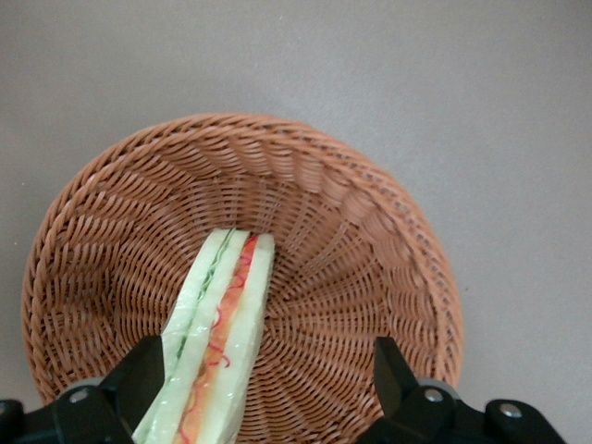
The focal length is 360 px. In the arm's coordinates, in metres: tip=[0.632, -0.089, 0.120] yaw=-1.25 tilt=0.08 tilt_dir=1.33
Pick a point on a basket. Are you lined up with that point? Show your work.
Basket: pixel (363, 275)
Spot straight below the gripper: (291, 279)
Error right in the image ≈ 0.053 m
Error up in the image ≈ 0.004 m
Image right, in the arm's axes = (cos(yaw), sin(yaw)) = (cos(-1.25), sin(-1.25)) = (0.315, -0.949)
Image up, in the arm's axes = (-sin(yaw), cos(yaw)) = (0.949, 0.315)
Move = error right · image right + error up · image up = 0.053 · (0.315, -0.949) + 0.004 · (0.949, 0.315) = (0.020, -0.049) m
Goal = tip + move = (0.632, -0.089) + (0.020, -0.049) = (0.652, -0.138) m
Length of the move = √(0.020² + (-0.049)²) = 0.053 m
Lined up (within 0.02 m)? 0.053 ≥ 0.02, so no
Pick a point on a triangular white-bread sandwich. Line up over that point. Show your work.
Triangular white-bread sandwich: pixel (210, 335)
Spot straight below the gripper: (291, 279)
Error right in the image ≈ -0.040 m
Error up in the image ≈ -0.014 m
Image right, in the arm's axes = (cos(yaw), sin(yaw)) = (cos(-1.25), sin(-1.25)) = (0.315, -0.949)
Image up, in the arm's axes = (-sin(yaw), cos(yaw)) = (0.949, 0.315)
Move = error right · image right + error up · image up = -0.040 · (0.315, -0.949) + (-0.014) · (0.949, 0.315) = (-0.026, 0.034) m
Goal = tip + move = (0.632, -0.089) + (-0.026, 0.034) = (0.606, -0.055) m
Length of the move = √((-0.026)² + 0.034²) = 0.043 m
Lined up to begin with (within 0.02 m)? 0.043 ≥ 0.02, so no
